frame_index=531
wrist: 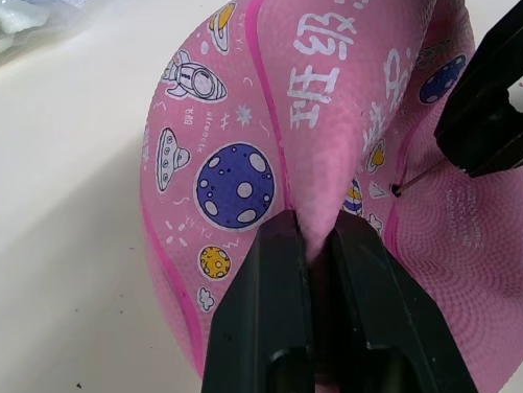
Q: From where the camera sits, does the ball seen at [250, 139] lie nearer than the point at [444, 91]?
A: yes
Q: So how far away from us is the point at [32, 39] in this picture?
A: approx. 13.0 inches
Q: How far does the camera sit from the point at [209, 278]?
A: approx. 4.6 inches
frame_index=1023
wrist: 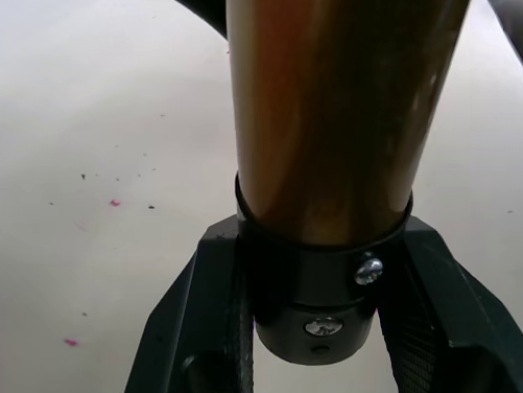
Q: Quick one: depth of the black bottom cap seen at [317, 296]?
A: approx. 2.8 inches
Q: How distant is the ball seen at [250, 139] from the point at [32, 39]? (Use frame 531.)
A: approx. 12.0 inches
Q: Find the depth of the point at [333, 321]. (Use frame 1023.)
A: approx. 3.0 inches
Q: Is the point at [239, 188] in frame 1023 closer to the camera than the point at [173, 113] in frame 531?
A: yes
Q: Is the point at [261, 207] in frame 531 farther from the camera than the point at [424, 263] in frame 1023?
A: yes
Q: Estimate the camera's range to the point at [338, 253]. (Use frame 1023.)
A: approx. 2.5 inches
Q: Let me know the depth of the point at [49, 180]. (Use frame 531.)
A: approx. 10.1 inches
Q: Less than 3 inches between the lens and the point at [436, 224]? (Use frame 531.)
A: no
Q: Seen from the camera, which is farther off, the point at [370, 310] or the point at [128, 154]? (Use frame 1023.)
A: the point at [128, 154]
